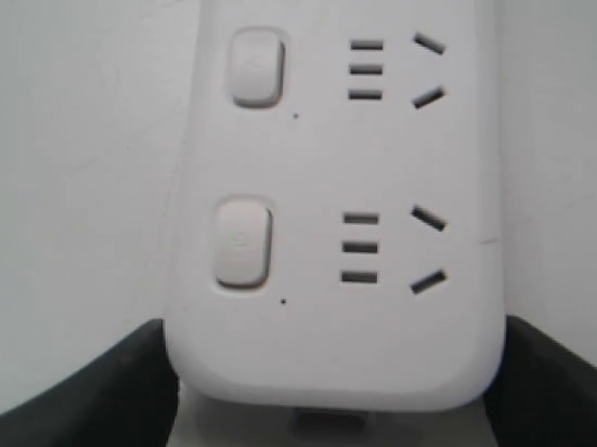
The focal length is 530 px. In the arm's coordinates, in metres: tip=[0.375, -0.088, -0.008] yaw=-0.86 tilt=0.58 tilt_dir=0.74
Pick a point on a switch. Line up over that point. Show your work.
Switch: at (257, 49)
Going straight down, the gripper lands at: (335, 377)
Error right in the image ≈ -0.016 m
Error up in the image ≈ 0.067 m
Image right, in the arm's axes = (cos(yaw), sin(yaw)) = (cos(-0.86), sin(-0.86)) = (0.652, -0.758)
Image up, in the arm's axes = (-sin(yaw), cos(yaw)) = (0.758, 0.652)
Move = error right * image right + error up * image up = -0.016 * (0.652, -0.758) + 0.067 * (0.758, 0.652) = (0.040, 0.056) m
New position = tip + move = (0.375, -0.088) + (0.040, 0.056) = (0.415, -0.032) m
Distance to move = sqrt(0.040^2 + 0.056^2) = 0.069 m
Lined up before the move (within 0.02 m)? 0.069 >= 0.02, so no
